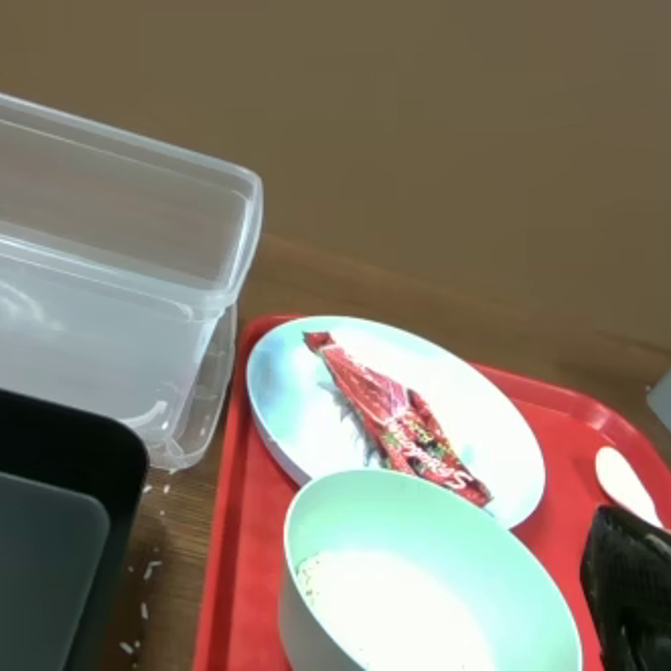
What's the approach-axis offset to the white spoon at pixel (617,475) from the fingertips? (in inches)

10.4in

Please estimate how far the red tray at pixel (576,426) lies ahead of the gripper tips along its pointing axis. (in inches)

12.7in

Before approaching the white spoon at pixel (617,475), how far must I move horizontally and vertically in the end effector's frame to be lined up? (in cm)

right by 22.7cm; down by 21.3cm

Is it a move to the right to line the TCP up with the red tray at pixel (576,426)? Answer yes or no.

yes

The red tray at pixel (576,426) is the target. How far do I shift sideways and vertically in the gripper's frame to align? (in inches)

right by 8.9in; down by 8.5in

